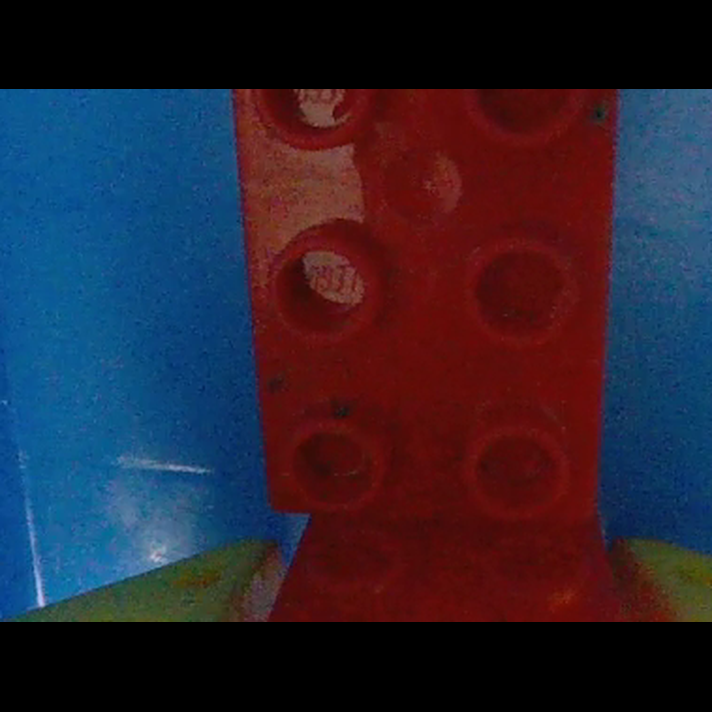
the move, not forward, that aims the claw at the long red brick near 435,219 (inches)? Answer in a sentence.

The move is 0.1 inches to the left and 2.0 inches up.

